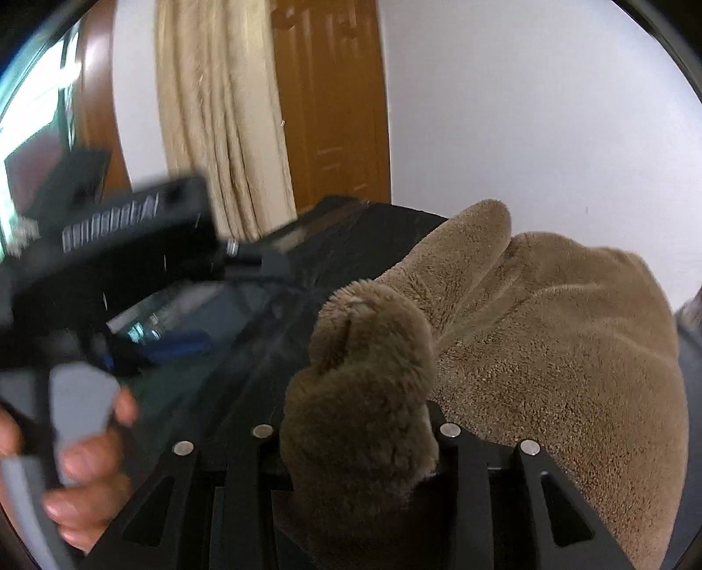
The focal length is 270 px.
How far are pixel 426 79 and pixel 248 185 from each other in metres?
1.251

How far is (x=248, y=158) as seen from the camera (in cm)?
75.3

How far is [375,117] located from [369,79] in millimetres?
263

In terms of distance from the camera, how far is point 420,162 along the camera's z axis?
151.5 centimetres

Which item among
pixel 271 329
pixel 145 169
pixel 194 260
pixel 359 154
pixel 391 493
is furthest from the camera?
pixel 359 154

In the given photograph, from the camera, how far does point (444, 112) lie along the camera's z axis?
121.6cm

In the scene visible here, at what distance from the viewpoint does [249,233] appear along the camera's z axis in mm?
906

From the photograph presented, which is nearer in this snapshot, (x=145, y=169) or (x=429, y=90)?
(x=145, y=169)

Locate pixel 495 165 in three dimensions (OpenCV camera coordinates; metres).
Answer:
(0.787, -0.807, 1.227)

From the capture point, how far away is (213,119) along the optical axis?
1.998 ft

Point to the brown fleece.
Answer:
(549,351)

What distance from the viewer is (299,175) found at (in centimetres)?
116.1

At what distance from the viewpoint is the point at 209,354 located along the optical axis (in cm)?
25.4

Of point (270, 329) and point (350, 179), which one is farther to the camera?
point (350, 179)

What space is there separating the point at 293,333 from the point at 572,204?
156.3 centimetres

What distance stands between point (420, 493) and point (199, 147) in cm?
94.5

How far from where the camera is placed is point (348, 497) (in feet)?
0.209

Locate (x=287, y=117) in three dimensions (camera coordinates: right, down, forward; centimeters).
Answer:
(-30.0, -83.7, 95.0)
